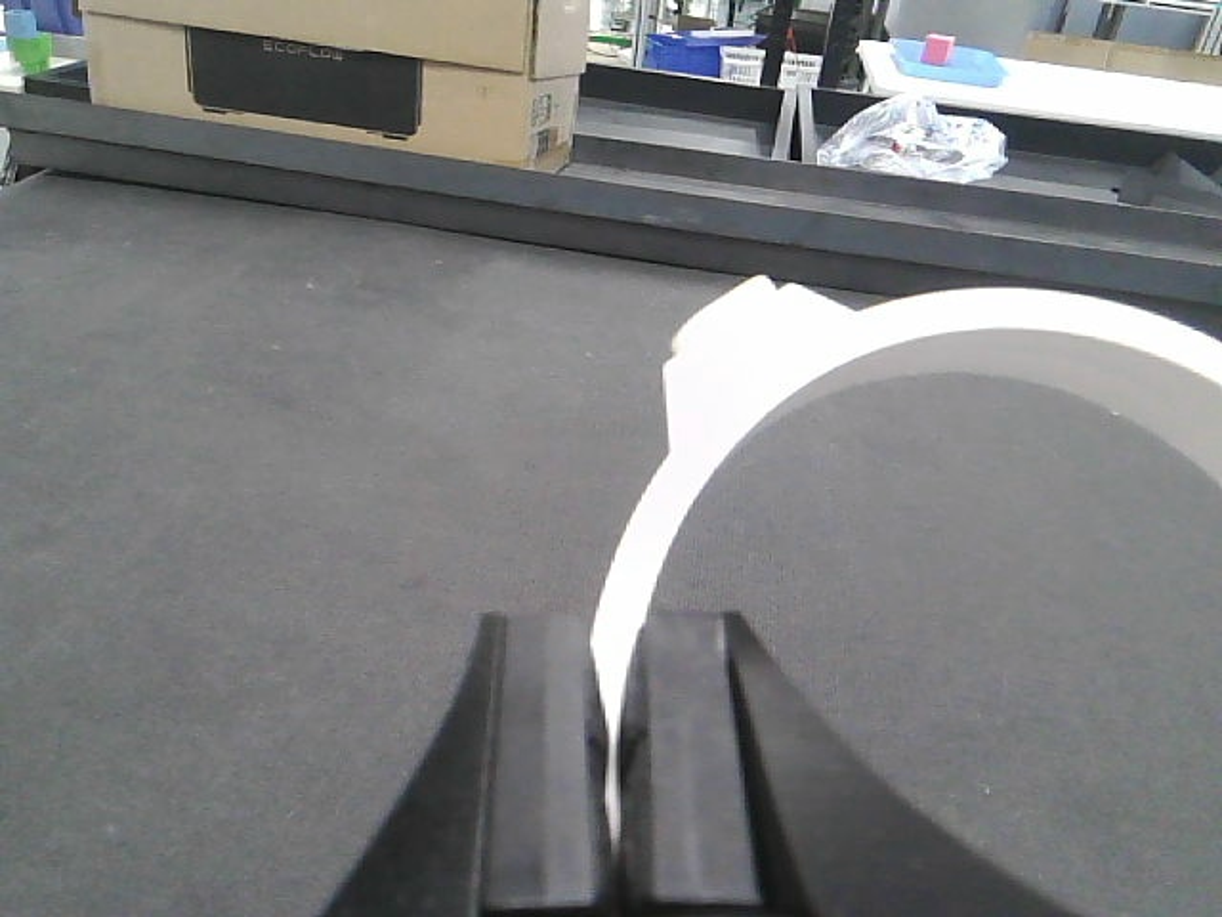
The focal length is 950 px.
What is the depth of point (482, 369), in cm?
76.1
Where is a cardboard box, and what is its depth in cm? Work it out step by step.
Position in the image: (464, 81)
Opposite edges: (92, 85), (577, 85)
Size in the image = 577 - 92 = 485 px
Real size ≈ 51.5 cm
Distance = focal length * real size / size in the image = 950 * 51.5 / 485 = 100.9 cm
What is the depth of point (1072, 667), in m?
0.530
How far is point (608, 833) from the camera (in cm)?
8.2
